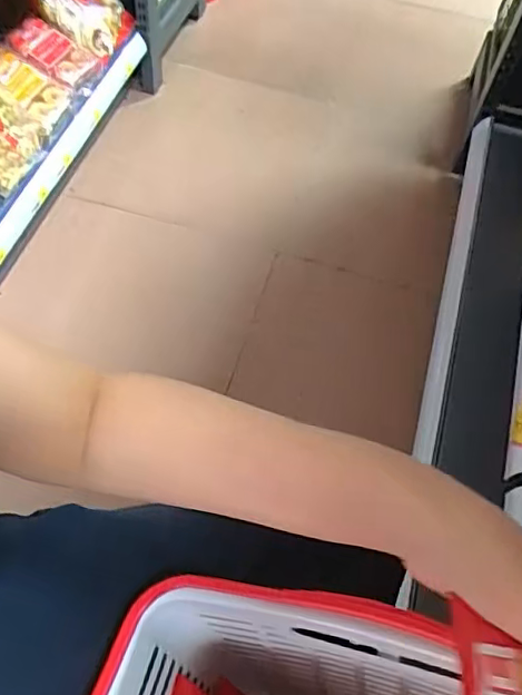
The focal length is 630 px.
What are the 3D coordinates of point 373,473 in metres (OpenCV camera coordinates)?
(0.050, 0.056, 0.277)

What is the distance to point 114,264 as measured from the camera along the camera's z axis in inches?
52.45

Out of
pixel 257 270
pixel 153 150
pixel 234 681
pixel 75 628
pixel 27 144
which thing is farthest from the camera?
pixel 153 150

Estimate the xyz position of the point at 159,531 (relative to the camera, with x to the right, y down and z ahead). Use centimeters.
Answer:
(-7.1, 12.9, 43.6)

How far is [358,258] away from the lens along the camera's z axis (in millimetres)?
1322

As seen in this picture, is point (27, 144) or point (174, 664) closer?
point (174, 664)

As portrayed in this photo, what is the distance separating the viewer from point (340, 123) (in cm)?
150.1

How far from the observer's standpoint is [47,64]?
1.193 meters

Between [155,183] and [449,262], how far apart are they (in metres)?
0.663

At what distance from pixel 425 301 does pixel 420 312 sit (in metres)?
0.027

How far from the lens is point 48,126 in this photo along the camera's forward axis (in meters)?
1.166

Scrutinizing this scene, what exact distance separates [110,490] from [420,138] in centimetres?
134.7

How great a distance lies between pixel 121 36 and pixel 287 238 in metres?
0.564

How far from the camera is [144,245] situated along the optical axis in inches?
52.21

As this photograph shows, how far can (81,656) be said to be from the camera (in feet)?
1.256

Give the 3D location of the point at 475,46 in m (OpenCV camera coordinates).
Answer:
(0.579, -0.813, 1.701)

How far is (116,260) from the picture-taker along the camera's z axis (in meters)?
1.330

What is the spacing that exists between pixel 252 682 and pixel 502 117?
1.284 m

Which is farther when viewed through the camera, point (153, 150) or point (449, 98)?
point (449, 98)

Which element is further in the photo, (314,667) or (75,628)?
(314,667)

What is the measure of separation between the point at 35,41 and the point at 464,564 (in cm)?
129.3

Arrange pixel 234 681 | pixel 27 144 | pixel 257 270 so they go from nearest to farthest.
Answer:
pixel 234 681
pixel 27 144
pixel 257 270

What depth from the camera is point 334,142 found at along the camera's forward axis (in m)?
1.469
